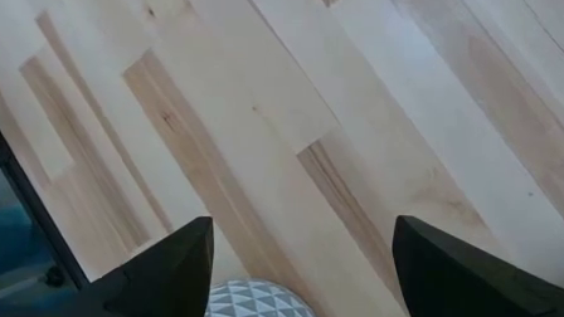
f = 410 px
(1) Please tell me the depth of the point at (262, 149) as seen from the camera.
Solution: 33.8cm
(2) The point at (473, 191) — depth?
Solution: 30.3cm
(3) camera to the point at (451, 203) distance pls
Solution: 30.6cm
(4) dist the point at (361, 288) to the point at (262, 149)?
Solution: 13.7cm
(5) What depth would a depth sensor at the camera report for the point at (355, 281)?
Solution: 32.3cm
